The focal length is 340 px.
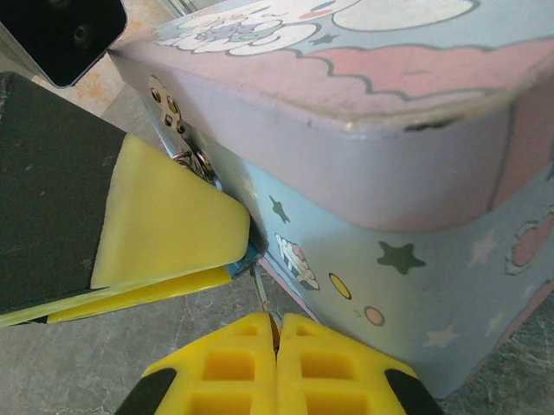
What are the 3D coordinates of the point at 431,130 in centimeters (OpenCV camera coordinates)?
(1.6, -0.8, 3.6)

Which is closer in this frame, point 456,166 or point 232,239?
point 456,166

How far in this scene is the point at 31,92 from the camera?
7.8 cm

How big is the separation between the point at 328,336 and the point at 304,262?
18 mm

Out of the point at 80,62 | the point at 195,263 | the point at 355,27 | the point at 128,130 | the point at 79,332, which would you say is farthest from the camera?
the point at 128,130

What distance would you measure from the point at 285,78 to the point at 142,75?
75 millimetres

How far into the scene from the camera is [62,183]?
0.242ft

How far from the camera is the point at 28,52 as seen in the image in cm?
11.3

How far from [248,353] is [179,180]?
0.043 meters

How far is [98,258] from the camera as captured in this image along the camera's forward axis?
72 mm

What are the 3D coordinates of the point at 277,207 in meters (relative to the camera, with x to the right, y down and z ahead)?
(-0.001, 0.001, 0.074)

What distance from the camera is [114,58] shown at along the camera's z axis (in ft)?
0.447

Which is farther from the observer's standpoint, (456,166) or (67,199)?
(67,199)

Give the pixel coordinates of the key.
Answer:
(261, 296)

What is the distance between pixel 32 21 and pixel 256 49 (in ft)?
0.295

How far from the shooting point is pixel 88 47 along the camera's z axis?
131 millimetres

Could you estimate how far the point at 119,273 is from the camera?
0.072 meters

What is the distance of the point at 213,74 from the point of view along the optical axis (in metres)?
0.064
